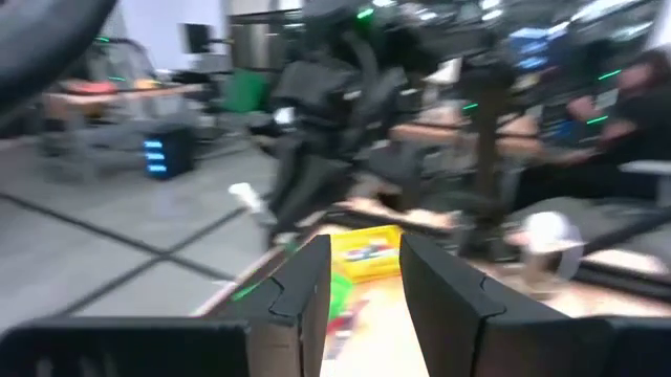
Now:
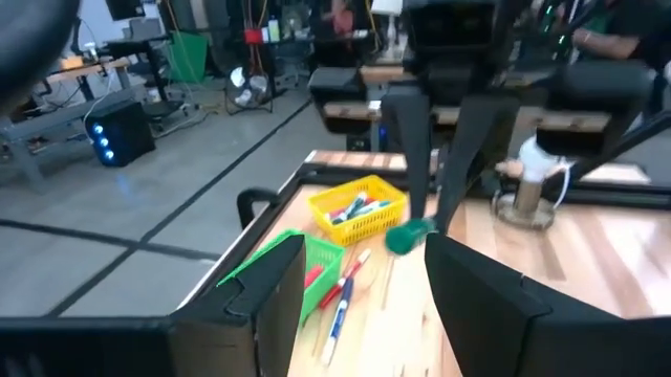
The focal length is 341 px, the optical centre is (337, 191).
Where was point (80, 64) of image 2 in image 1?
[151, 86]
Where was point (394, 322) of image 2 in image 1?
[388, 357]
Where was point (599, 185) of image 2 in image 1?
[605, 268]
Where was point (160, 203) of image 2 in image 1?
[193, 220]
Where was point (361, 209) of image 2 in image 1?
[376, 253]
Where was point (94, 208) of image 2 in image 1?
[133, 215]
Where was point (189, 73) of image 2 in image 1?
[240, 106]
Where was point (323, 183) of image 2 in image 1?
[346, 225]
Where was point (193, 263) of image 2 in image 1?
[210, 281]
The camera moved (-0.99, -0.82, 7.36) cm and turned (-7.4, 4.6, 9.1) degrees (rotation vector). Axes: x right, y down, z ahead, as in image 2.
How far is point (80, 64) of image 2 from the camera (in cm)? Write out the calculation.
In image 1: (151, 86)
Lens distortion: small
With the camera's turn undone = (151, 86) rotated by (7.4, -4.6, -9.1) degrees = (84, 66)
Disparity in x = 84 - 80 = 4 px, too small to triangulate
Depth by eye ~ 323.6 cm
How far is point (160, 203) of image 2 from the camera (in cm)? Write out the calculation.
In image 1: (193, 220)
Lens distortion: small
With the camera's turn undone = (193, 220) rotated by (7.4, -4.6, -9.1) degrees = (164, 202)
Disparity in x = 164 - 160 = 4 px, too small to triangulate
Depth by eye ~ 256.8 cm
